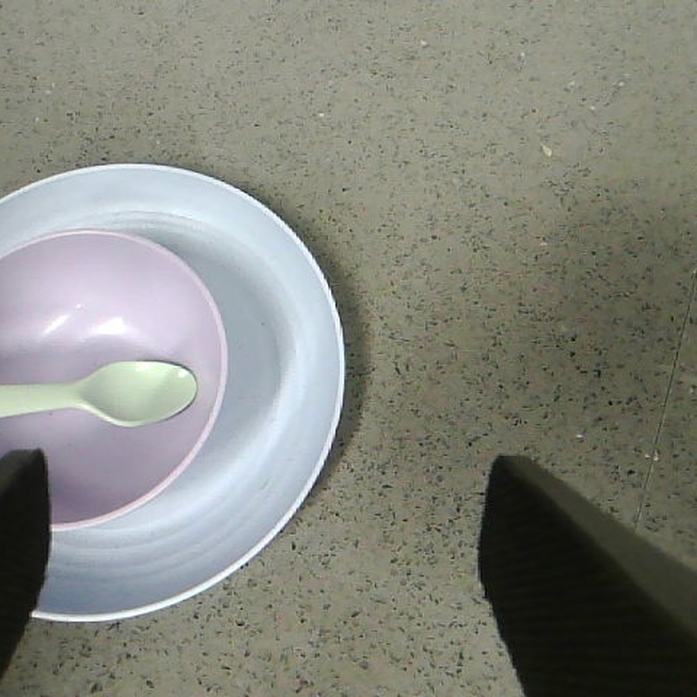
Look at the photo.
1. Is the tool tip left of the pale mint-green spoon at [132, 392]? Write 1 for yes and 0 for no.
0
2. Should the TCP slide left or right to align with the bowl at [77, 301]? Use a full sentence.
For alignment with the bowl at [77, 301], the direction of travel is left.
3. Is the plate at [132, 565] inside 50 cm of the manipulator's finger tips? Write 1 for yes and 0 for no.
1
